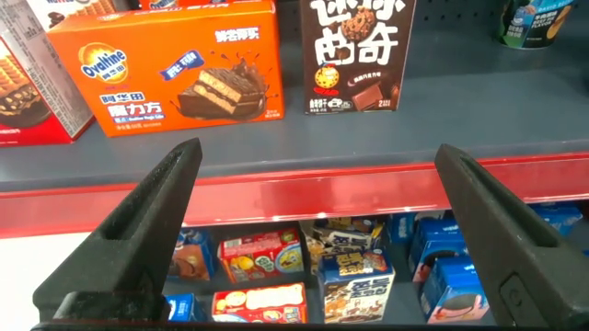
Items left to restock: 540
Estimate the distance from the camera to the surface at 543,36. Roughly is fine.
0.35 m
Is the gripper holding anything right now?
No, the gripper is open and nothing is between its fingers.
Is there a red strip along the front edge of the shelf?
Yes, there is.
Judging from the image, how far is the surface at 481,244 from the orange box at 166,63? Roughly is fine.
0.24 m
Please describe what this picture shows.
A gripper with two dark fingers is open in front of store-style shelves with a red edge, stocked with colourful packaged snacks and boxes.
Out of the orange box at 166,63 and the surface at 103,291, which one is the farther away?
The orange box at 166,63
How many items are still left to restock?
There are 540 items left to restock.
The brown box at 359,55 — depth? Roughly is fine.
0.24 m
